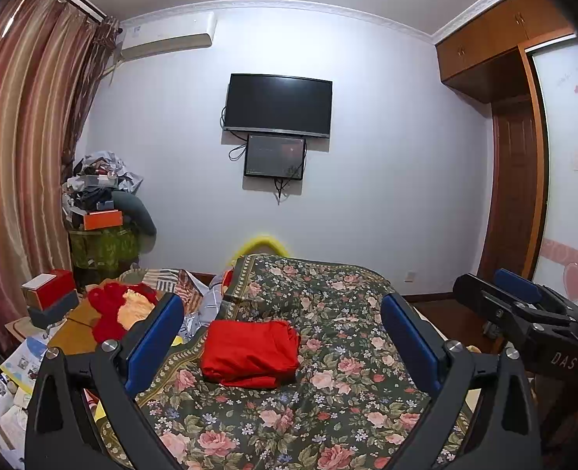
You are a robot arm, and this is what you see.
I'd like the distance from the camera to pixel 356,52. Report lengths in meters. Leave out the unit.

1.377

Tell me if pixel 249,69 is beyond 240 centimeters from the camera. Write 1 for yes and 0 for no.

0

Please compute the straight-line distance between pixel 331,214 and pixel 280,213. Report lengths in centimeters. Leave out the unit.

36.6

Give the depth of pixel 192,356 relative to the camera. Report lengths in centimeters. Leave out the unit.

48.3

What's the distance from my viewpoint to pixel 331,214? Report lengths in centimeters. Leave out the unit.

167.0

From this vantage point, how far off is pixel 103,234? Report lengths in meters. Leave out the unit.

1.114

